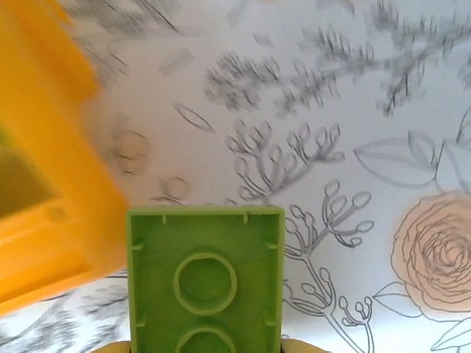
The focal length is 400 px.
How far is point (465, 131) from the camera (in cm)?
12.1
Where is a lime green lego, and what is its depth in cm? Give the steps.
Position in the image: (203, 264)
Edge pixels: (131, 331), (279, 331)
Apparent size = 279 − 131 = 148 px
Real size ≈ 2.9 cm
Depth = focal length × real size / apparent size = 400 × 2.9 / 148 = 7.8 cm
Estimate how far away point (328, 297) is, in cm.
12.5
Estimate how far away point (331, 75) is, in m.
0.123
